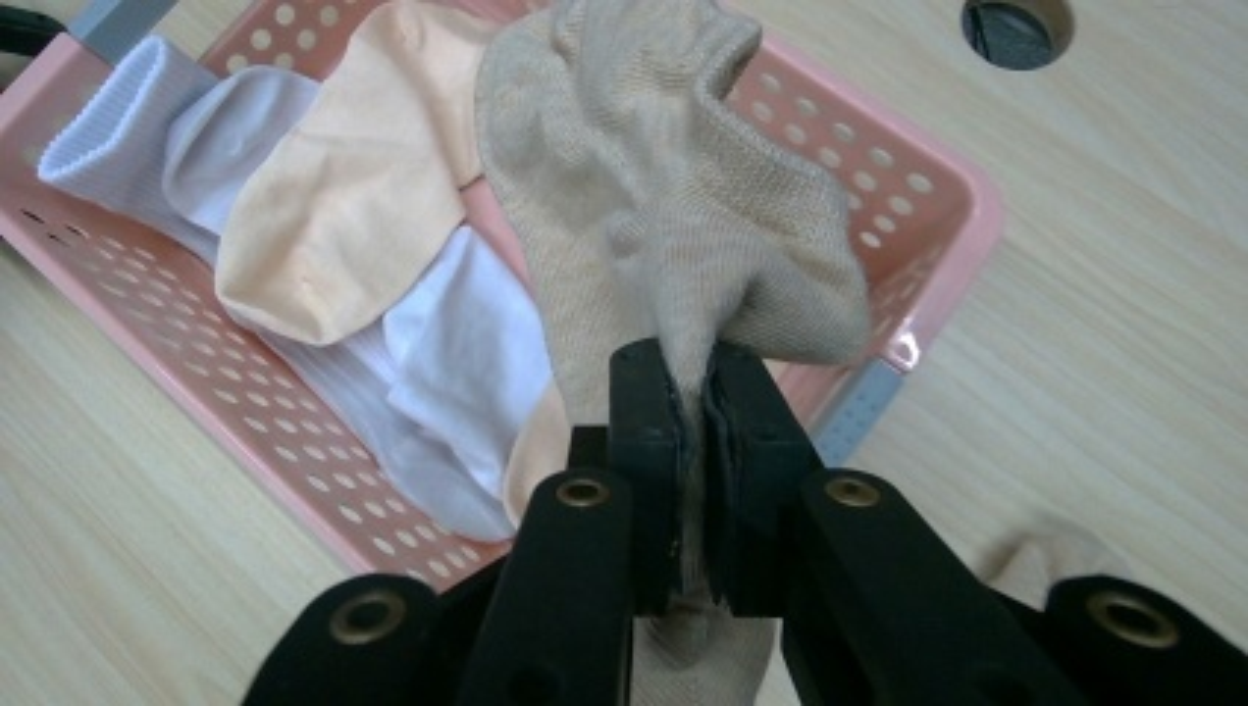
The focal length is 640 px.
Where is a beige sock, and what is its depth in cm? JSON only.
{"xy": [348, 210], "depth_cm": 27.0}
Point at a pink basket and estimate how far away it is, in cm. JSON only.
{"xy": [925, 227], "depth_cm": 22.0}
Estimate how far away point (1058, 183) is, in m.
0.275
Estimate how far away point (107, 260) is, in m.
0.239
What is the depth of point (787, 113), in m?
0.225
